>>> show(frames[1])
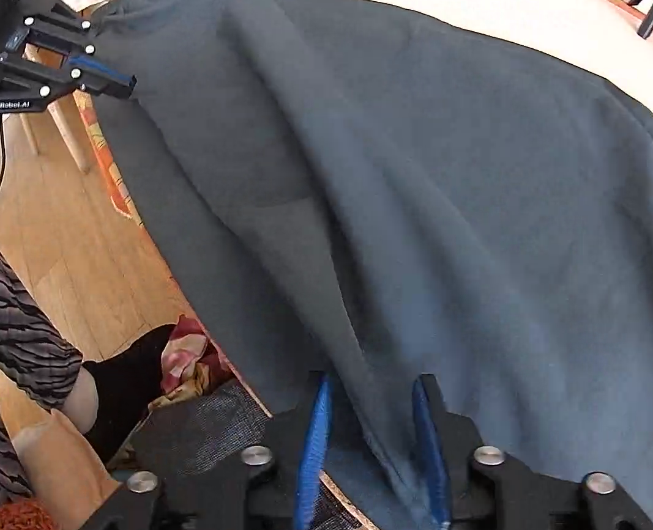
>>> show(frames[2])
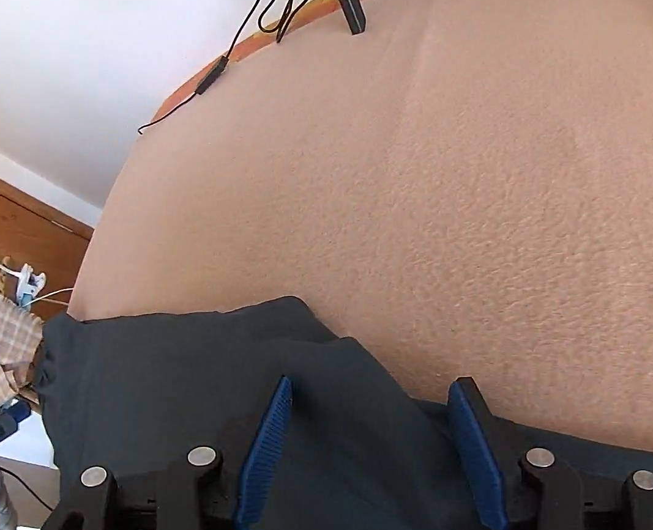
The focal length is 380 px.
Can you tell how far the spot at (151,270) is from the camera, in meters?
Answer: 0.31
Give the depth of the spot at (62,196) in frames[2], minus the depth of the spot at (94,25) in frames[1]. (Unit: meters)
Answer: 1.14
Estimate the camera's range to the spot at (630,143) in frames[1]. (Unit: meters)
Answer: 0.14
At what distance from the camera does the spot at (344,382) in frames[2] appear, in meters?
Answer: 0.13
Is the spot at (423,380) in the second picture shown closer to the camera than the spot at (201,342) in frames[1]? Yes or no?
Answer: yes
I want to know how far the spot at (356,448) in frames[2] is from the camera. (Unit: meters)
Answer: 0.12
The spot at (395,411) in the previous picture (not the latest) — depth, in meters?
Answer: 0.11
